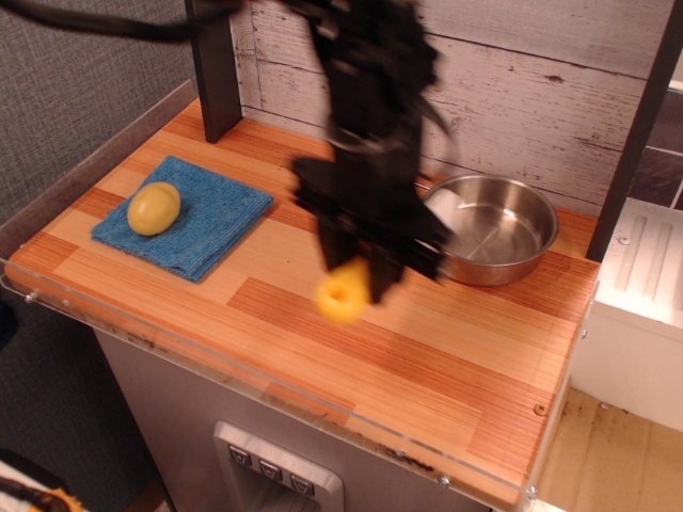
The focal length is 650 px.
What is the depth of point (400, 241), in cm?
34.3
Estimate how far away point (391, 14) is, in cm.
24.5
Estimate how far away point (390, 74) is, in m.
0.275
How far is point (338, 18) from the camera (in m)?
0.223
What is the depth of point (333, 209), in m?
0.363
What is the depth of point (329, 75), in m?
0.294
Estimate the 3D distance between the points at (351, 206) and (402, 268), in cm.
5.9
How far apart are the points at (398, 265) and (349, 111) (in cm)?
9.4
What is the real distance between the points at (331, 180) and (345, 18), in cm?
13.7
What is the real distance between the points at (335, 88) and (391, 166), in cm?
5.1
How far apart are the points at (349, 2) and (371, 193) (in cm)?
11.6
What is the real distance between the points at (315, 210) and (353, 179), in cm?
4.3
